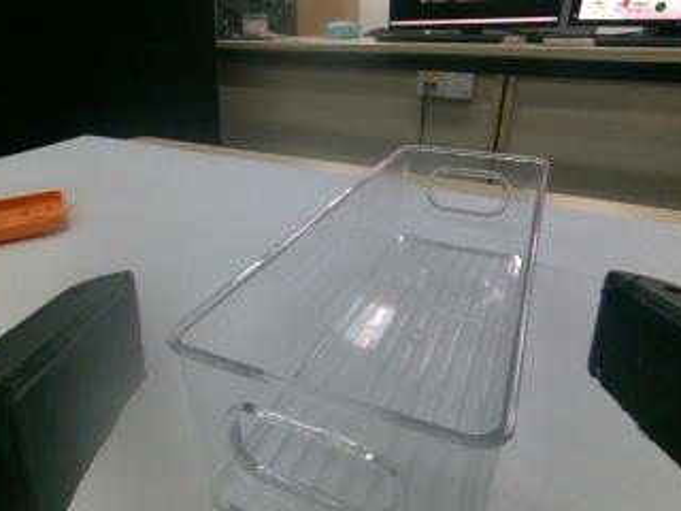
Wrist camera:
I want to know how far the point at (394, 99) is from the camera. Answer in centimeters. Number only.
152.5
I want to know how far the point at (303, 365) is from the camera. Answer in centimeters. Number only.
23.5
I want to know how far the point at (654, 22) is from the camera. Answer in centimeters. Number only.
143.5
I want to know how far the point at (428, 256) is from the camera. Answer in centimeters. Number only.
33.7
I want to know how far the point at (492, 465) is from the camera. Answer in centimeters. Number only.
11.0
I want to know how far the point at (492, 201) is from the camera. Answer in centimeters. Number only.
43.7
